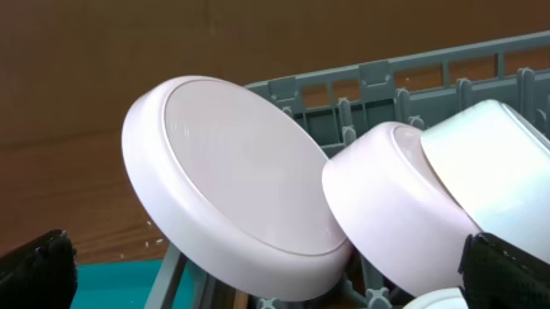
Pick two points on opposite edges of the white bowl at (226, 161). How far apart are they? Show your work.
Physical size ≈ 16.6 cm
Opposite edges: (146, 95), (334, 283)
Size in pixels = sqrt((334 - 146)^2 + (283 - 95)^2) = 266 px
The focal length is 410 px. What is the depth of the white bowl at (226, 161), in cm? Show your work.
Depth = focal length * physical size / size in pixels = 410 * 16.6 / 266 = 25.6 cm
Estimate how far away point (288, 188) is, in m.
0.28
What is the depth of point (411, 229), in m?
0.21
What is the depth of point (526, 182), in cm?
20.5
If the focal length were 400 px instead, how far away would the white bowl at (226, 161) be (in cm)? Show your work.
Depth = focal length * physical size / size in pixels = 400 * 16.6 / 266 = 25.0 cm
